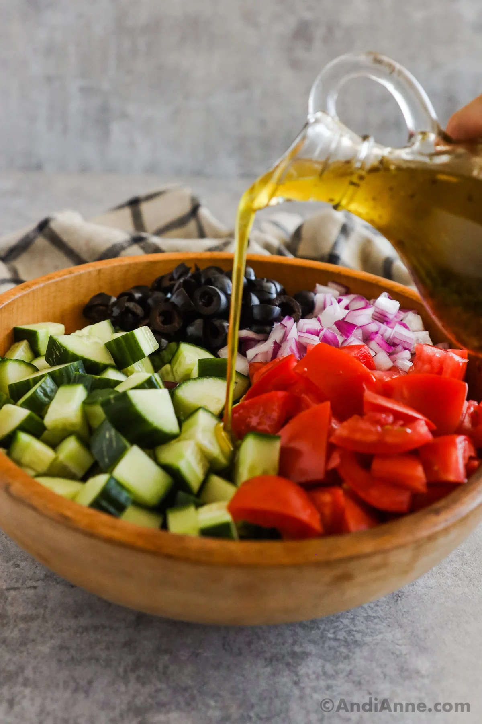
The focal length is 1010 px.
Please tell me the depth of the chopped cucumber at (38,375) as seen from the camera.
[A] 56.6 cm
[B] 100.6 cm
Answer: [A]
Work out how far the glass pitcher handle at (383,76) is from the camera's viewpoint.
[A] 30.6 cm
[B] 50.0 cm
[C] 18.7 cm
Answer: [B]
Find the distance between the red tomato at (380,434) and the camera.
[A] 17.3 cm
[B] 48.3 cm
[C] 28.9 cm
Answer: [B]
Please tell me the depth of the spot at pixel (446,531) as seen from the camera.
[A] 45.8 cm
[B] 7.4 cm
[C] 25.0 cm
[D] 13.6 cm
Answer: [A]
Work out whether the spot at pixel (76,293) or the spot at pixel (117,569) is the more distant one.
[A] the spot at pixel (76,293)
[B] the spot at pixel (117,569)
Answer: [A]
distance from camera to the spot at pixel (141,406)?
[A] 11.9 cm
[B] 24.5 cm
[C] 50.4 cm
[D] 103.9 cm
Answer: [C]
